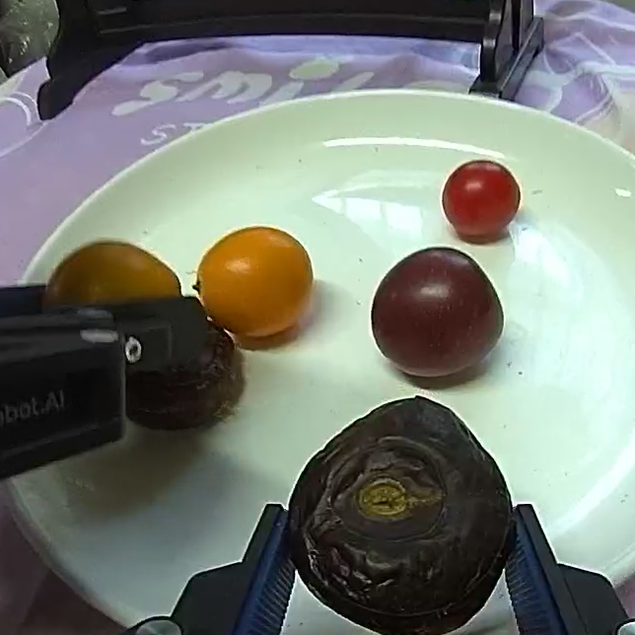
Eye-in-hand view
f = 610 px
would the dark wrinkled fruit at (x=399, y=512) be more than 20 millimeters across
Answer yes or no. yes
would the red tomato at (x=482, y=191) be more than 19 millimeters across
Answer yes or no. yes
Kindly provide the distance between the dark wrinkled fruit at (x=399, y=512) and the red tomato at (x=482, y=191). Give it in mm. about 151 millimeters
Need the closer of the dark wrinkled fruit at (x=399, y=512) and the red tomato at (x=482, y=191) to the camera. the dark wrinkled fruit
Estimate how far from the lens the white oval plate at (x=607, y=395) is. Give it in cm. about 18.4 centimeters
